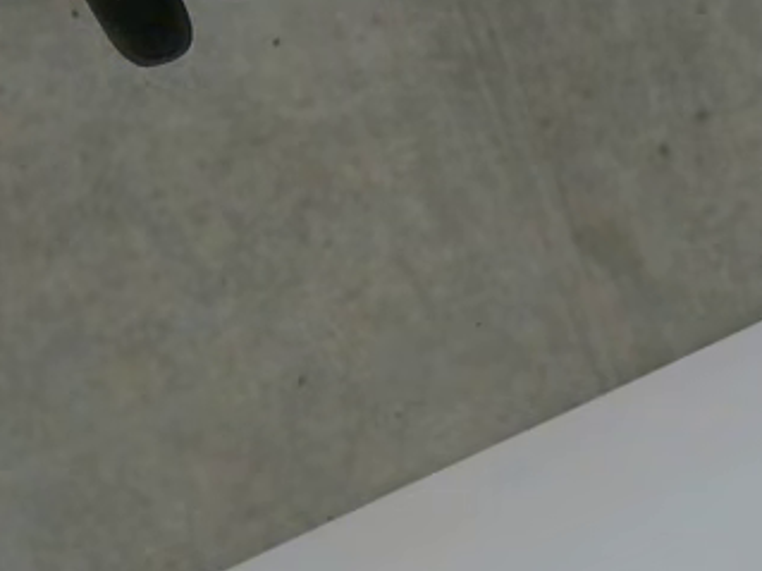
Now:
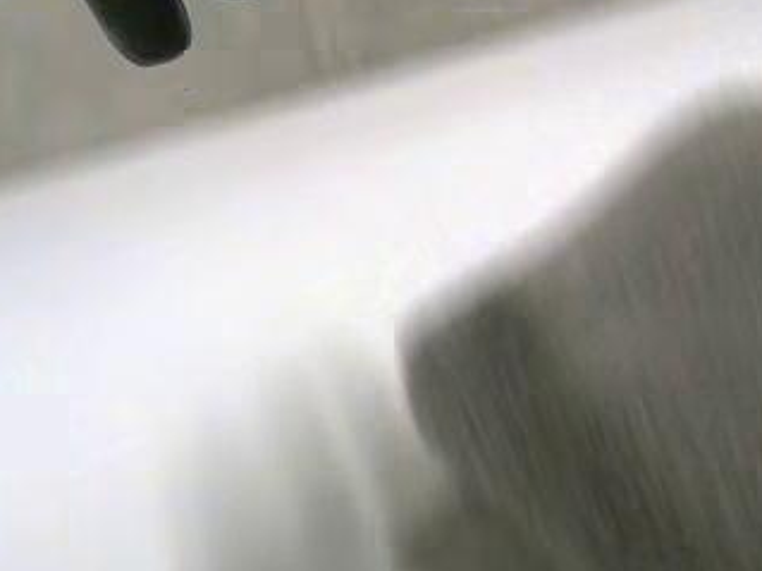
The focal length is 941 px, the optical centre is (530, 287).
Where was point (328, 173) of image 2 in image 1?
[641, 470]
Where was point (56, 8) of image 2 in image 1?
[365, 345]
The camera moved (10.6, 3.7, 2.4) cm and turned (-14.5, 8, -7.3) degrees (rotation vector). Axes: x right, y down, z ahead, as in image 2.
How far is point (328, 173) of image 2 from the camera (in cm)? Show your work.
Match in image 1: (641, 470)
Lens distortion: small
Corrected for the turn = (641, 470) rotated by (14.5, -8, 7.3) degrees = (499, 233)
Disparity in x = 499 - 328 = 171 px
Pixels from centre = 499 - 530 = -31 px
Depth = (focal length * move right - pixels from centre * move ahead) / disparity = (941 * 10.6 - (-31) * 2.4) / 171 = (9974.6 - (-74.4)) / 171 = 10049 / 171 = 58.8 cm
